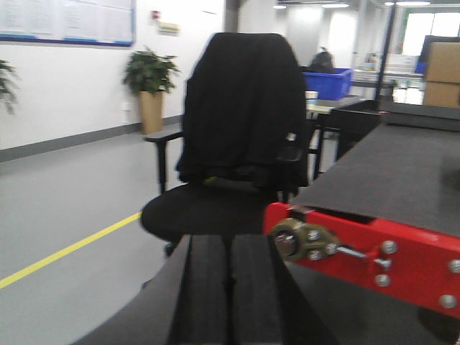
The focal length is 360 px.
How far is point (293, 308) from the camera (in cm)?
7.8
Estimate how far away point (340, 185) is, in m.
0.677
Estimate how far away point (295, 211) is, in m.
0.556
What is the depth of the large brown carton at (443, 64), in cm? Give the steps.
Real span ≈ 13.6 cm
Endpoints: (442, 81), (445, 42)
Apparent span = √((445 - 442)² + (81 - 42)²) = 39 px
Depth = focal length · real span / apparent span = 360 · 13.6 / 39 = 125.5 cm
